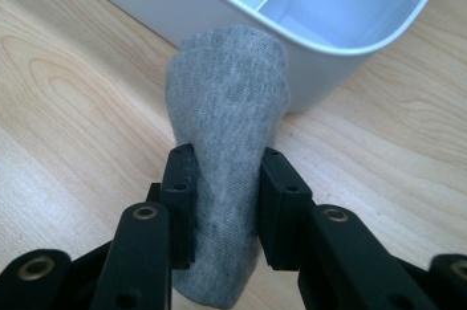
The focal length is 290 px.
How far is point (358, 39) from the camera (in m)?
0.204
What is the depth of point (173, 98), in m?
0.098
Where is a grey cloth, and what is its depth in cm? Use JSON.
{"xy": [228, 96], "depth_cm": 8.6}
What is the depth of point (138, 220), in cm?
6.6
